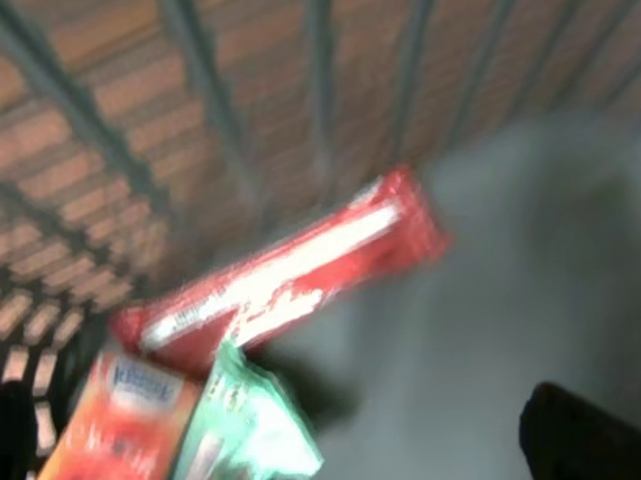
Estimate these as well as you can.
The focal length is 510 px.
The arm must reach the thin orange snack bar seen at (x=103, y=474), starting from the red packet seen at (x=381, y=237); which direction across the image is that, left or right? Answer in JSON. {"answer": "left"}
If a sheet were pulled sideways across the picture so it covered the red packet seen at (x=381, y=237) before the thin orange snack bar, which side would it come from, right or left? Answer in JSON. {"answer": "right"}
